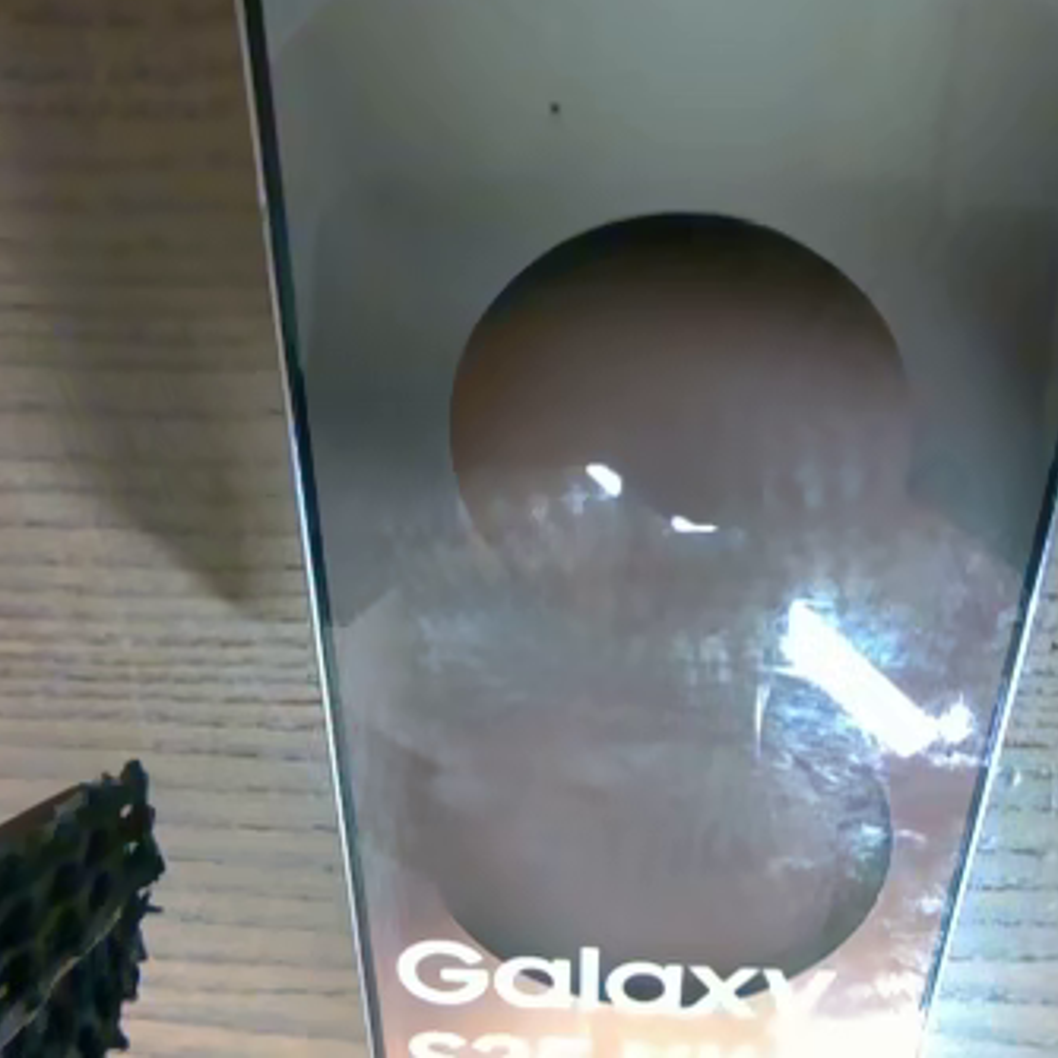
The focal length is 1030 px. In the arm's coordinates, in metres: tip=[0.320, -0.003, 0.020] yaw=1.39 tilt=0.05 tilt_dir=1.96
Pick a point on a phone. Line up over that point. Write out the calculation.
Phone: pixel (701, 166)
Going straight down, the gripper lands at: (653, 667)
Error right in the image ≈ 0.005 m
Error up in the image ≈ 0.058 m
Image right, in the arm's axes = (cos(yaw), sin(yaw)) = (cos(1.39), sin(1.39)) = (0.180, 0.984)
Image up, in the arm's axes = (-sin(yaw), cos(yaw)) = (-0.984, 0.180)
Move = error right × image right + error up × image up = 0.005 × (0.180, 0.984) + 0.058 × (-0.984, 0.180) = (-0.056, 0.015) m
Target = tip + move = (0.320, -0.003) + (-0.056, 0.015) = (0.264, 0.012) m
Distance to move = √((-0.056)² + 0.015²) = 0.058 m
Already lined up (within 0.02 m)? 0.058 ≥ 0.02, so no
